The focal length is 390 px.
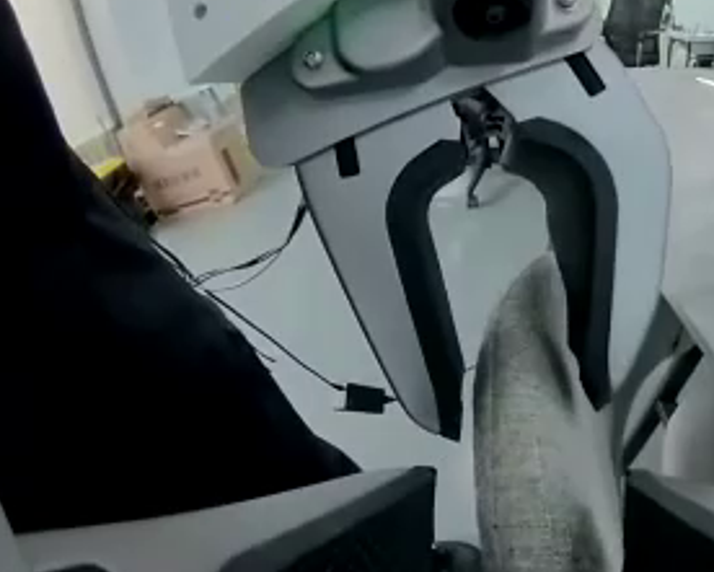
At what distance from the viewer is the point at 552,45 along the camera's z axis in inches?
3.88

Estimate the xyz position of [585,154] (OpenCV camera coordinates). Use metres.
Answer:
(0.068, -0.043, 0.102)

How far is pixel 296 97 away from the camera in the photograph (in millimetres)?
132

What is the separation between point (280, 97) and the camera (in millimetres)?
135

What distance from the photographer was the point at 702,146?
0.295 metres

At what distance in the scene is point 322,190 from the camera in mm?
133

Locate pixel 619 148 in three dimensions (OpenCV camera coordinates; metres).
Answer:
(0.077, -0.044, 0.097)

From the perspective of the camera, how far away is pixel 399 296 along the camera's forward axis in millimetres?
128

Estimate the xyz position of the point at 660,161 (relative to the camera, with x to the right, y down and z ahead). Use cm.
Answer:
(9.1, -4.1, 9.2)

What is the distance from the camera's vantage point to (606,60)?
0.095 meters

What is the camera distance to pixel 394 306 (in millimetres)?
129

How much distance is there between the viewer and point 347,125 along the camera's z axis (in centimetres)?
12.7
